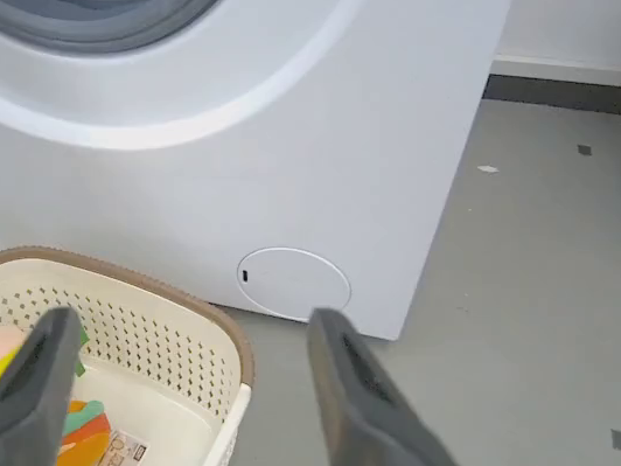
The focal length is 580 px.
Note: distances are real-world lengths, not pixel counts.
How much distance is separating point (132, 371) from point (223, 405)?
4.43 inches

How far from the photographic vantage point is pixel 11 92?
49.3 centimetres

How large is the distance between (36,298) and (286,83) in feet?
1.070

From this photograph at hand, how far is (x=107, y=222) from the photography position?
1.862 feet

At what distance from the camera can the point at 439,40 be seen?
0.389 metres

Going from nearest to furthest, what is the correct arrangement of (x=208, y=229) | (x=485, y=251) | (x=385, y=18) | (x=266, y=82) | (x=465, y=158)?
(x=385, y=18)
(x=266, y=82)
(x=208, y=229)
(x=485, y=251)
(x=465, y=158)

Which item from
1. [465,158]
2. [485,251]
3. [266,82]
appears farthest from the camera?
[465,158]

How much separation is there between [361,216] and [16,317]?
0.353 meters

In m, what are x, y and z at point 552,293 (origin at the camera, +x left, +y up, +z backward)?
(-0.269, -0.071, -0.722)

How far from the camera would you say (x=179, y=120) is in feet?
1.580

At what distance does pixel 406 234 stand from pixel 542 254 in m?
0.324

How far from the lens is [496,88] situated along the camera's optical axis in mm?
969

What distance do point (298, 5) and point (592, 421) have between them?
19.04 inches

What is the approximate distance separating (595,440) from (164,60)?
1.738 feet

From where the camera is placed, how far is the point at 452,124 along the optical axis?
1.413 feet

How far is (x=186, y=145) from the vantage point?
1.574 feet

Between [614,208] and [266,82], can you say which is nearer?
[266,82]

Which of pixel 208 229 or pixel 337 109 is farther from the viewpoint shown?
pixel 208 229

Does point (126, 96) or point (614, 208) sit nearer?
point (126, 96)

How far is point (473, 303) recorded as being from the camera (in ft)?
2.319

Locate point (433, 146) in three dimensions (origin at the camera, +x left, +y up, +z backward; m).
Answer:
(-0.084, 0.061, -0.445)

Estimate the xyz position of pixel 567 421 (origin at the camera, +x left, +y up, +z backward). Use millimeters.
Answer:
(-247, -185, -608)

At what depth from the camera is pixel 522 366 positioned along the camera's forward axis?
650 millimetres
